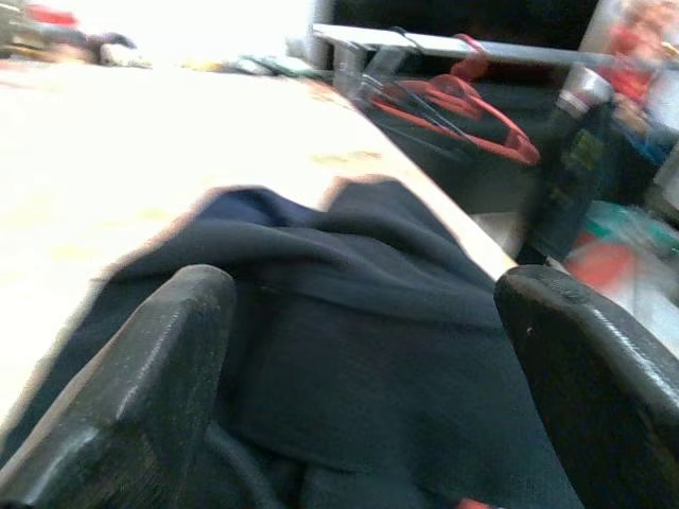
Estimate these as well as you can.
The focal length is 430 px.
| true distance the surface at column 266, row 81 to the surface at column 612, row 487 | 83.6 centimeters. |
| camera-to-surface at column 612, row 487 distance | 6.4 centimeters. |
| the surface at column 266, row 81 depth | 79.8 centimeters. |
| 3D distance between the surface at column 7, row 372 and the surface at column 300, row 291 | 16.3 centimeters. |
| range delta the surface at column 300, row 291 minus the surface at column 541, row 311 | 7.5 centimeters. |
| lens-to-surface at column 587, row 456 distance | 6.9 centimeters. |
| the surface at column 7, row 372 depth | 20.9 centimeters. |
